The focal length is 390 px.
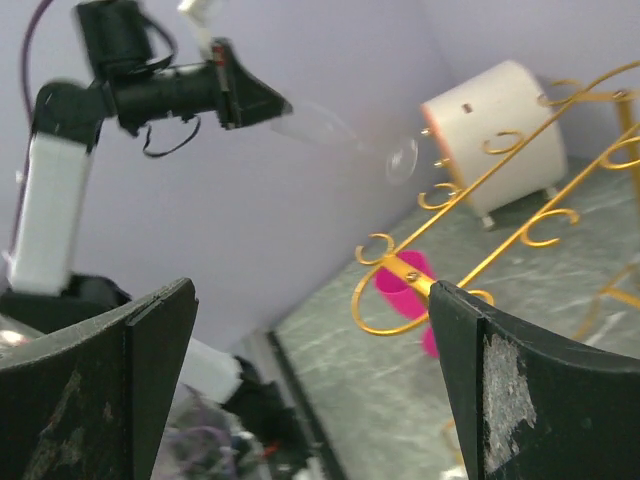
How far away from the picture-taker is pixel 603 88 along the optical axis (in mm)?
638

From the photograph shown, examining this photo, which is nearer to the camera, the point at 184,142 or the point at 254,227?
the point at 184,142

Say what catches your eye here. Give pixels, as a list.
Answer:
- clear glass (330, 130)

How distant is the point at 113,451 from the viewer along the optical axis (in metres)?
0.09

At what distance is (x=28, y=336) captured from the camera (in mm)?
439

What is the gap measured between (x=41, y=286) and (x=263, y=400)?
350 millimetres

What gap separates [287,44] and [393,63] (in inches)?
9.47

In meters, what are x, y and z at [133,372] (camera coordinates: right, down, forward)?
(-0.051, 0.035, 0.102)

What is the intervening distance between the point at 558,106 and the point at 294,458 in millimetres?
775

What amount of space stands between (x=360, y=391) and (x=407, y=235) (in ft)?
1.25

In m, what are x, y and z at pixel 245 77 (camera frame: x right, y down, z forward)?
(-0.095, -0.185, 0.453)

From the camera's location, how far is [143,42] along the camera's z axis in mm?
418

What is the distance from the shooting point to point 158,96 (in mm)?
433

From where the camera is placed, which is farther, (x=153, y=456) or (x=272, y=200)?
(x=272, y=200)

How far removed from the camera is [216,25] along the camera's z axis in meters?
0.71

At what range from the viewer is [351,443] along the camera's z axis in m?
0.59

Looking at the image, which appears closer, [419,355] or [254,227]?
[419,355]

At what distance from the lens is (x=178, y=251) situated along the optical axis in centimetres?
82.0
